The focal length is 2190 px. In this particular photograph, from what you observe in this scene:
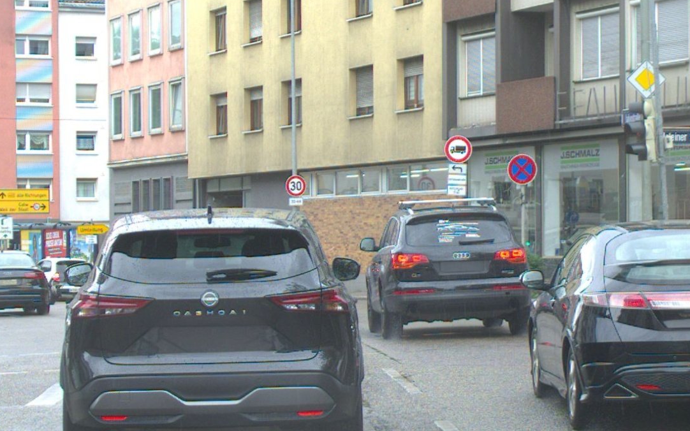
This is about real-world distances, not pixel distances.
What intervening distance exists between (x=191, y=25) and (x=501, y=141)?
84.2ft

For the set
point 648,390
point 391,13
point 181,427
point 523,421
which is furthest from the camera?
point 391,13

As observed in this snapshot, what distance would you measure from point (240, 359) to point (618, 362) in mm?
3289

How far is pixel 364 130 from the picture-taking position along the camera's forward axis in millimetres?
61285

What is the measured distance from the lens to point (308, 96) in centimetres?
6625

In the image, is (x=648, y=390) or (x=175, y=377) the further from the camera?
(x=648, y=390)

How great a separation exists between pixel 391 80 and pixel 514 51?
22.2ft

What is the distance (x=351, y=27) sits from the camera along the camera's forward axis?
6244 cm

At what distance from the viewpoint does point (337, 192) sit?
64711 millimetres

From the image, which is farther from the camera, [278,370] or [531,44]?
[531,44]

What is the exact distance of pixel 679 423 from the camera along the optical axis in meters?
14.4

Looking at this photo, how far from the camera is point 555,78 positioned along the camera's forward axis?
50.5m

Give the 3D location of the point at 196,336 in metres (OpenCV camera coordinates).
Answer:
(-0.84, 0.68, 12.30)

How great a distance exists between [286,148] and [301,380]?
55090 millimetres

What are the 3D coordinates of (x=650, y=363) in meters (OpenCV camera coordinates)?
(2.02, 0.97, 14.49)

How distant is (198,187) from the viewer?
76.9 metres

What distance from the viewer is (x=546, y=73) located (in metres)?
52.6

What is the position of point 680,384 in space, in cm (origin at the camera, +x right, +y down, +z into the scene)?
(220, 111, 1438)

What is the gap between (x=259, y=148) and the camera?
6948 cm

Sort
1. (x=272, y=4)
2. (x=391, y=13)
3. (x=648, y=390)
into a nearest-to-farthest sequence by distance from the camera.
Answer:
(x=648, y=390) < (x=391, y=13) < (x=272, y=4)

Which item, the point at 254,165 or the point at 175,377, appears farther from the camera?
the point at 254,165

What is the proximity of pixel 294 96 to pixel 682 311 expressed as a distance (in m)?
52.5

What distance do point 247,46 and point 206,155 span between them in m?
5.95
